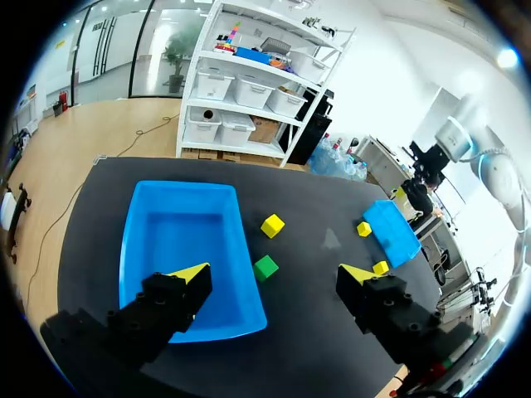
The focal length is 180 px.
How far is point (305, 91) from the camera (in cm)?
162.6
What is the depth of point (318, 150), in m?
1.962
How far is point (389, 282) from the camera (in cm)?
6.5
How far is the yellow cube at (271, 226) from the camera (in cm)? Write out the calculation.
Real size ≈ 4.2 cm
Opposite edges: (265, 233), (280, 218)
Size in pixels = sqrt((280 - 265)^2 + (233 - 218)^2) = 21 px
Depth = focal length * real size / size in pixels = 180 * 4.2 / 21 = 36.0 cm
